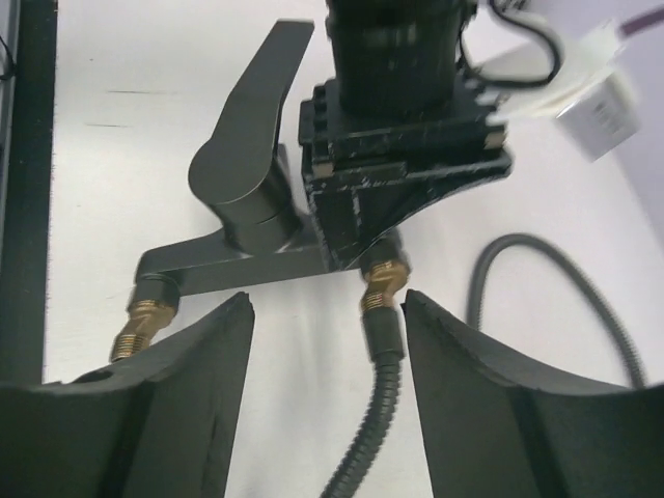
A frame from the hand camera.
> depth from camera for the surface at (220, 74)
Use metres. Tell me briefly.
Maybe 0.429 m.
> So how far away from us is the surface at (413, 16) in this picture (metres)? Tell me briefly.
It's roughly 0.157 m from the lens.
> Work out how far the surface at (324, 135) is from the camera's viewpoint. Use metres. Tell me briefly.
0.191 m, roughly.
